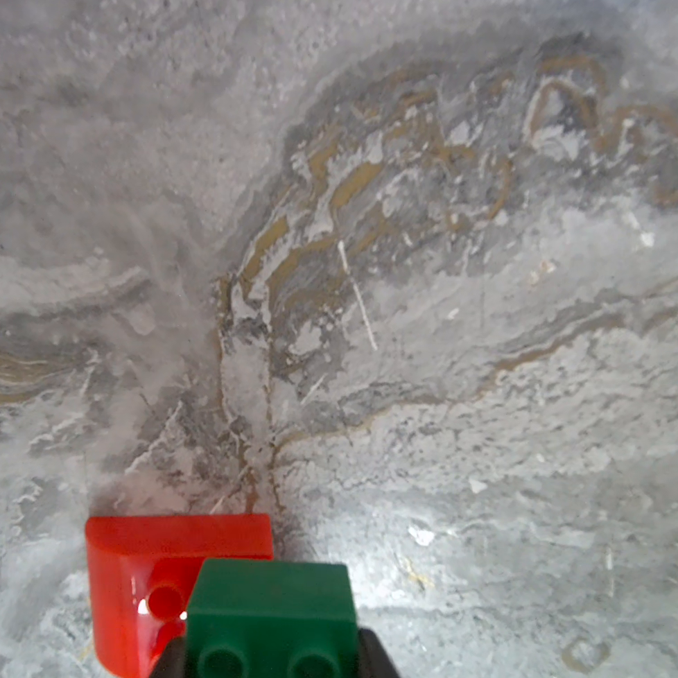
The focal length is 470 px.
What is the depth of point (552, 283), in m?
0.114
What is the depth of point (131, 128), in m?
0.103
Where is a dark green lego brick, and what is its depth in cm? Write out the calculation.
Pixel: (270, 625)
Edge pixels: (189, 667), (355, 674)
Size in the image = √((355 − 189)² + (674 − 667)²) = 166 px
Actual size ≈ 3.0 cm
Depth = focal length × actual size ÷ size in the image = 470 × 3.0 ÷ 166 = 8.5 cm
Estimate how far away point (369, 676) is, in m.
0.079
